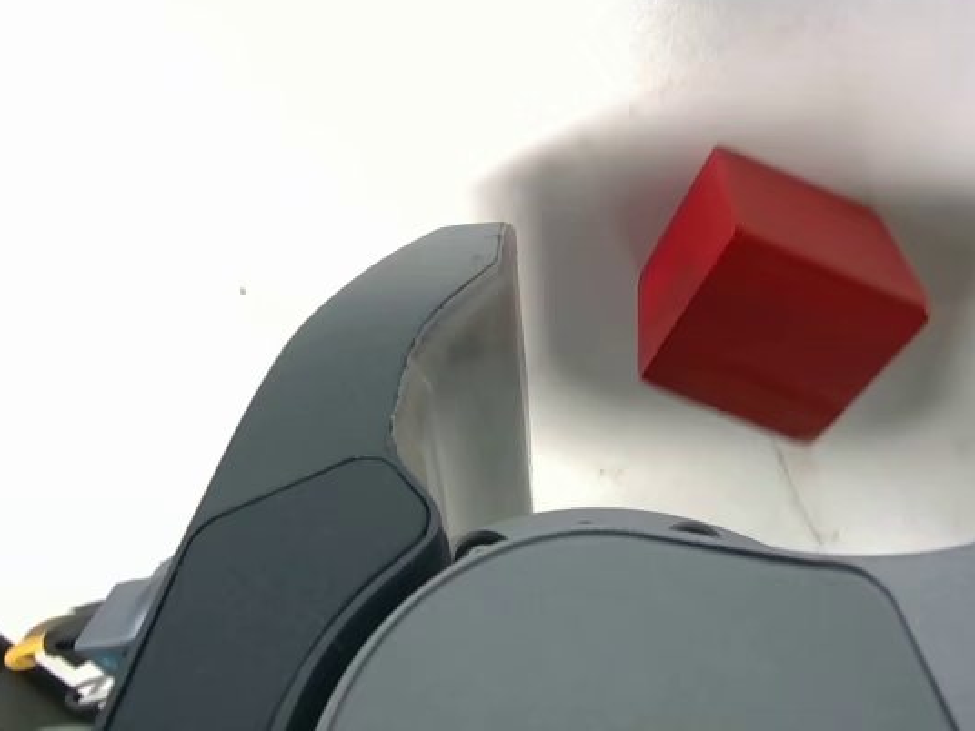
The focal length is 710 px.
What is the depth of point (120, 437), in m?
0.251
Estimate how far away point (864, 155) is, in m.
0.152
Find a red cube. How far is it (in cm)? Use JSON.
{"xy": [777, 295], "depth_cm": 12.8}
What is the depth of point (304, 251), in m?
0.191
